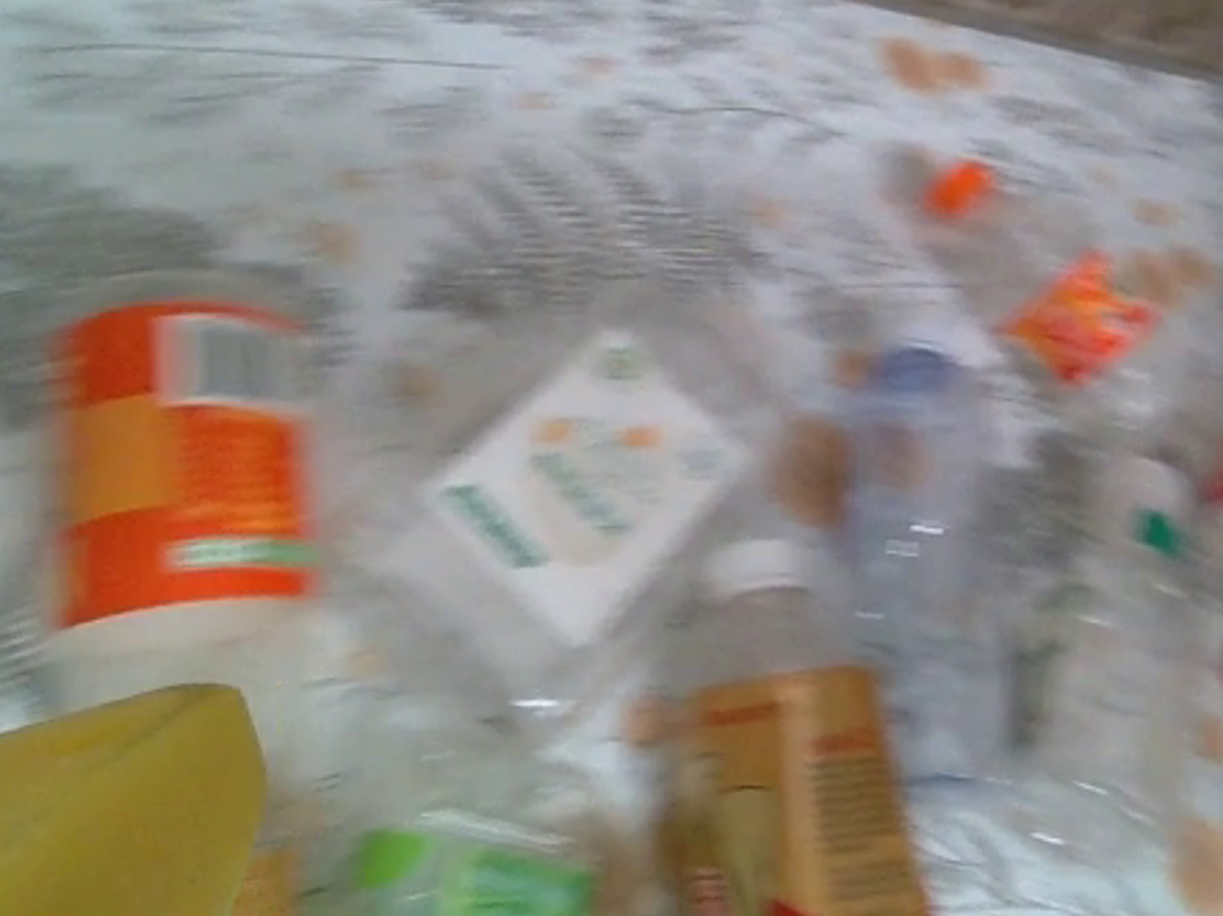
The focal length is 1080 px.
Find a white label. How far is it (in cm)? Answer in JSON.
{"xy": [576, 499], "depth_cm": 30.9}
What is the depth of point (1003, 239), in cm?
55.1
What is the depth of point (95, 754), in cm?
7.7
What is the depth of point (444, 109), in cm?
41.7
